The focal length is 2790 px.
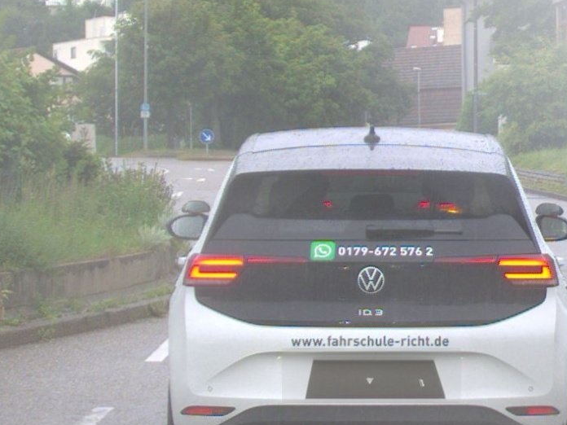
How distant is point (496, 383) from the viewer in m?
11.2

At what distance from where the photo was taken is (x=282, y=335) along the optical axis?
11.3 metres

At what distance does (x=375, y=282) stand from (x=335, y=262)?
0.19m

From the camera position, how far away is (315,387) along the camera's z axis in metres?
11.2

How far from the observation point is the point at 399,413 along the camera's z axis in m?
11.2

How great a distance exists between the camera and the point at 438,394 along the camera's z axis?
11195 millimetres

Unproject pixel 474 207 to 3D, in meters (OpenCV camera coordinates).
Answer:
(0.78, -0.02, 11.39)

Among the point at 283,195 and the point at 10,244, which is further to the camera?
the point at 10,244

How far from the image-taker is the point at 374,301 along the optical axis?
11.3m

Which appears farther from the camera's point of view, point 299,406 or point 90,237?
point 90,237

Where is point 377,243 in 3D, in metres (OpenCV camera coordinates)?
(0.38, 0.13, 11.31)

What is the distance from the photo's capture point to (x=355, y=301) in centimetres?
1134

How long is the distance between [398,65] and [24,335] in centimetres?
848

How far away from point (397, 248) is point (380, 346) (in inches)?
16.0

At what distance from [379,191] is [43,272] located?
9.70 metres

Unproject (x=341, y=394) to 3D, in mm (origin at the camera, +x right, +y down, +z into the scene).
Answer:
(233, 726, 11216)

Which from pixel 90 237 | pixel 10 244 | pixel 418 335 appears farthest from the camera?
pixel 90 237

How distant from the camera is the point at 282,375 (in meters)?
11.2

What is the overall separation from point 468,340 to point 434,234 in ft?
1.50

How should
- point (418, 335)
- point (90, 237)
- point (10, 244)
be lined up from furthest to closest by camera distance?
point (90, 237), point (10, 244), point (418, 335)

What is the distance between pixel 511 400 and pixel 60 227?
1245 centimetres

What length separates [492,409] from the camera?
36.7ft
